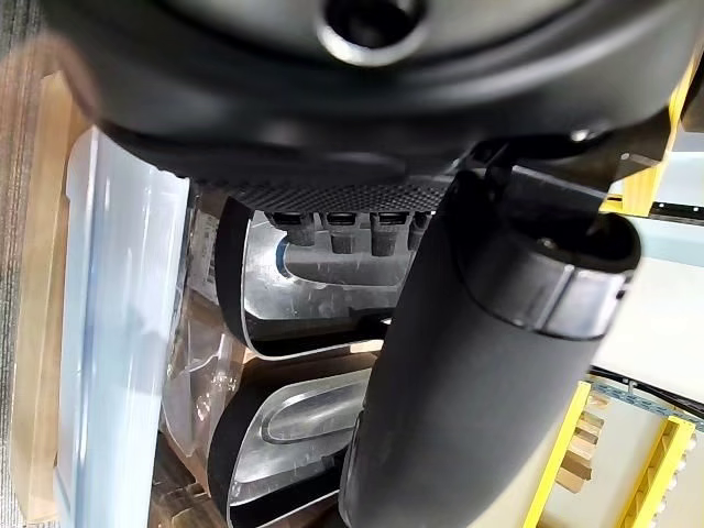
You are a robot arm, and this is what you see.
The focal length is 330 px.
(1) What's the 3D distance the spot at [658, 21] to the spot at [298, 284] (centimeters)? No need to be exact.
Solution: 28
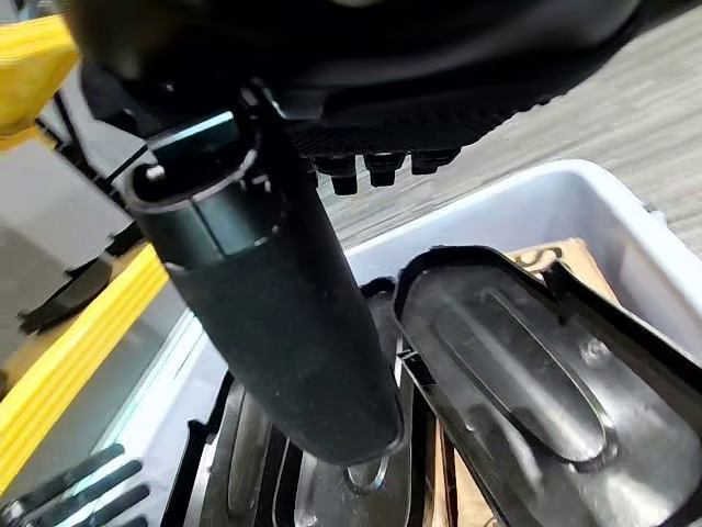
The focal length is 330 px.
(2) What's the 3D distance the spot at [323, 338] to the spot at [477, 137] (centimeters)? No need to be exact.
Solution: 5
